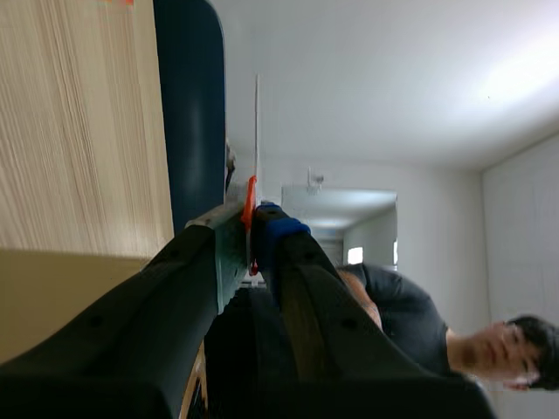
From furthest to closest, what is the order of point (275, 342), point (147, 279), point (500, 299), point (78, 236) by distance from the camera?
point (500, 299) → point (275, 342) → point (78, 236) → point (147, 279)

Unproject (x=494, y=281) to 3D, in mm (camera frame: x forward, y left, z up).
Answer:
(2518, -1564, -551)

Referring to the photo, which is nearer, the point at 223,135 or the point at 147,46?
the point at 147,46

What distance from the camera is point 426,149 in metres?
2.433

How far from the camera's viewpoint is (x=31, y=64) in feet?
0.771

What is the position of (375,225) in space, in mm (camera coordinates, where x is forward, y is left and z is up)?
(2945, -778, -156)

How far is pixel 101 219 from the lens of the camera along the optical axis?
342mm

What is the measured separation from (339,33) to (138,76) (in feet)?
3.705

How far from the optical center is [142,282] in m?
0.076

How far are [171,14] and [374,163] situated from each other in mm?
2496

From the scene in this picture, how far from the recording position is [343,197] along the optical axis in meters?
2.819

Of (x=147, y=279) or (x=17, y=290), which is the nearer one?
(x=147, y=279)

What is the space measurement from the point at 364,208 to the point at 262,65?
166.6 cm

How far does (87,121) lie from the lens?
308 mm

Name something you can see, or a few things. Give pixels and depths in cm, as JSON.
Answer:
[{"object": "person", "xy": [419, 324], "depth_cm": 92.7}]

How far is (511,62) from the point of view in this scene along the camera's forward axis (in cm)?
143.0

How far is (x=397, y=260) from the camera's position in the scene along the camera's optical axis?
2680 mm

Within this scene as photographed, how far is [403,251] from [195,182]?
240.0 centimetres
